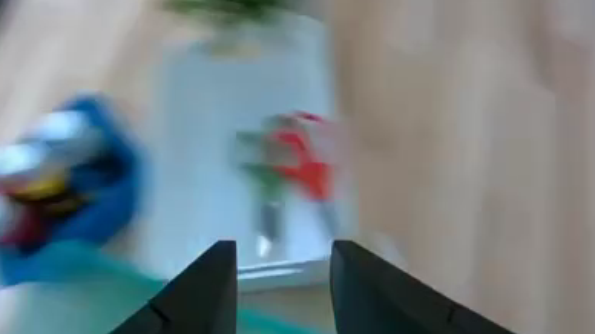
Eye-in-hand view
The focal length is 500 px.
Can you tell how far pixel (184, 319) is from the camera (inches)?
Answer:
2.7
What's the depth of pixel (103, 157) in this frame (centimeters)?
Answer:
39.2
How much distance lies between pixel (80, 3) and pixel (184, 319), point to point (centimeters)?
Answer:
60.3
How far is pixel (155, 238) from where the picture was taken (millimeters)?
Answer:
353
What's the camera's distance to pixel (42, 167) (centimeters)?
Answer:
36.0
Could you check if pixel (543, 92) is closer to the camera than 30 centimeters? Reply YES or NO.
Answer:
NO
